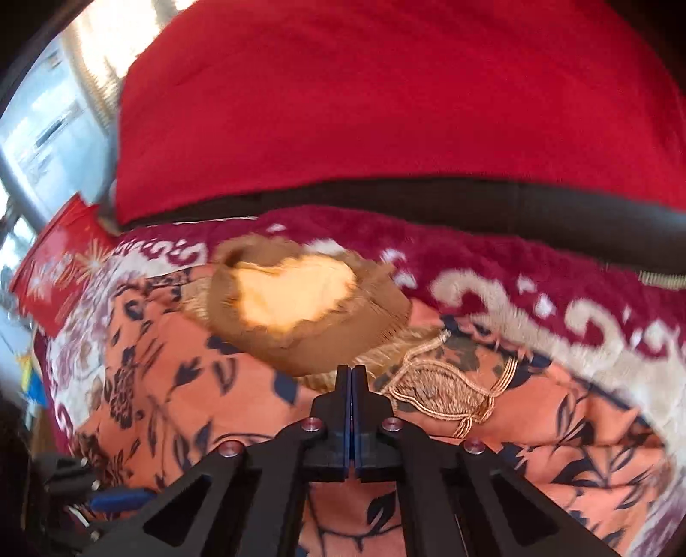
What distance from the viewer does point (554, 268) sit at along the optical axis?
0.166m

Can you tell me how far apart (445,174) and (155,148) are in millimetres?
491

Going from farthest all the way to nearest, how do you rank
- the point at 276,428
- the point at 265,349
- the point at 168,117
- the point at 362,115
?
the point at 168,117, the point at 362,115, the point at 265,349, the point at 276,428

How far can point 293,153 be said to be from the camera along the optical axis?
257 millimetres

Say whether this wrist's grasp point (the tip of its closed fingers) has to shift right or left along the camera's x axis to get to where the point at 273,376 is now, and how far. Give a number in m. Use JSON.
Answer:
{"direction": "left", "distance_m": 0.037}

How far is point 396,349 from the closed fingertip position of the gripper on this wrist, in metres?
0.027

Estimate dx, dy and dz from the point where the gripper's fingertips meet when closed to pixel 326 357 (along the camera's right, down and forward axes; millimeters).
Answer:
(-13, -5, 13)

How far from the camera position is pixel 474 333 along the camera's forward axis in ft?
0.444

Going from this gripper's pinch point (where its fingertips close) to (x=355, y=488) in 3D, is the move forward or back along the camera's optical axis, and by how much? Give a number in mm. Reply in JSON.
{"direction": "back", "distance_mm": 38}

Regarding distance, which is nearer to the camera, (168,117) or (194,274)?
(194,274)

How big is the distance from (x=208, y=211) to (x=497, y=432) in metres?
0.422

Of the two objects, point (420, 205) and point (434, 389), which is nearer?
point (434, 389)

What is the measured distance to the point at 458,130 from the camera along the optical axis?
0.615ft

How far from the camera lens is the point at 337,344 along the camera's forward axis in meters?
0.145

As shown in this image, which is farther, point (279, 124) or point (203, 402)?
point (279, 124)

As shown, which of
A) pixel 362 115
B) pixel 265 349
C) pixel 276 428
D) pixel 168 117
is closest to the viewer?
pixel 276 428

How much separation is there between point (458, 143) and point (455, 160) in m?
0.017

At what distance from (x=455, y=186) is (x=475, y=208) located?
27mm

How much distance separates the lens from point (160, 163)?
33.8 cm

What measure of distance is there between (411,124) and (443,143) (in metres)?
0.036

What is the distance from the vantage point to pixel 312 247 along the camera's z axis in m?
0.214

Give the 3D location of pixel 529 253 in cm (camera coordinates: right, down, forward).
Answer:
(14.9, -3.8, 17.9)

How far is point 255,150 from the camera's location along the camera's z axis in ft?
0.889

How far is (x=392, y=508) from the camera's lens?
85 mm

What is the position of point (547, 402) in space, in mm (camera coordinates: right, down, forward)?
(102, 52, 100)

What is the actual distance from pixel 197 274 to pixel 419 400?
226 millimetres

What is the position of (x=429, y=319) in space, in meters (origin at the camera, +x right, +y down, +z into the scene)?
(0.046, 0.011, 0.145)
